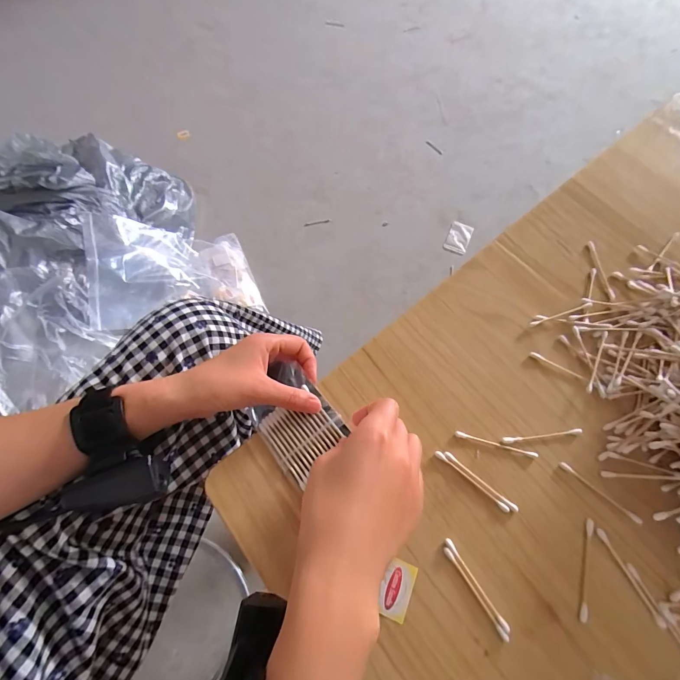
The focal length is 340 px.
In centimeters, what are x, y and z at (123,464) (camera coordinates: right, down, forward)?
(-16.8, 9.6, 26.7)

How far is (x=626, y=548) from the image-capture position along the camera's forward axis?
0.27 metres

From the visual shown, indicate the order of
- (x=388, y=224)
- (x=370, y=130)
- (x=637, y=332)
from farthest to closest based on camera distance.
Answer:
1. (x=370, y=130)
2. (x=388, y=224)
3. (x=637, y=332)

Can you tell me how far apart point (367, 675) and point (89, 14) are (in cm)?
202.6

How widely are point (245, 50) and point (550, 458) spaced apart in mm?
1449

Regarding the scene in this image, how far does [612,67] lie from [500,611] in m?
1.83

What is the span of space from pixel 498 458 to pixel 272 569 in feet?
0.68

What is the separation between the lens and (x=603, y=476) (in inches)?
11.55

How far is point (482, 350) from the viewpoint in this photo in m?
0.34

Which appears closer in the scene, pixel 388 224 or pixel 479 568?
pixel 479 568

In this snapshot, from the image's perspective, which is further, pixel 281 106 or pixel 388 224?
pixel 281 106

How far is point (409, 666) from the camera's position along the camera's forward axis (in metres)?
0.25

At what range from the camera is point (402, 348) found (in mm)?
336

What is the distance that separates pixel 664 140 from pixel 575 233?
0.19 meters

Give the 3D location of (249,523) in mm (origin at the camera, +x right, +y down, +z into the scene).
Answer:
(-75, 152, 285)

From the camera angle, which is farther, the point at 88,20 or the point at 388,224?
the point at 88,20

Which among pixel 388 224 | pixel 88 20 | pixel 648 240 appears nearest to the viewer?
pixel 648 240

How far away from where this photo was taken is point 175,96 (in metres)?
1.13

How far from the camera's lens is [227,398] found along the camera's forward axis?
0.923 ft

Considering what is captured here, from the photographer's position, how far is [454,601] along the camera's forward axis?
26.3 cm

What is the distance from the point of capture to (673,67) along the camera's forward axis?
1.24 meters

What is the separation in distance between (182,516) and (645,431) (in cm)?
44.5

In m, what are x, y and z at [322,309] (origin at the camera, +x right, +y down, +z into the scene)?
(-0.047, -0.082, 0.921)
